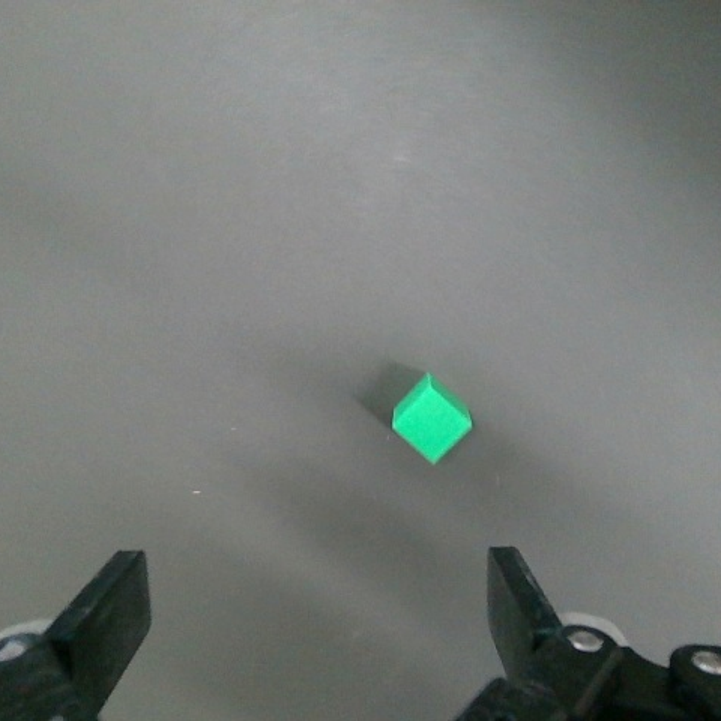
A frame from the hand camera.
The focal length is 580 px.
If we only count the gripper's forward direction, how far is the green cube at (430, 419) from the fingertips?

Around 0.195 meters.

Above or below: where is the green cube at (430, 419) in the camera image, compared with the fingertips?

Above.

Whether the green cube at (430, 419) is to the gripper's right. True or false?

True.

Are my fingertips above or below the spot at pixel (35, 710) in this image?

Above.

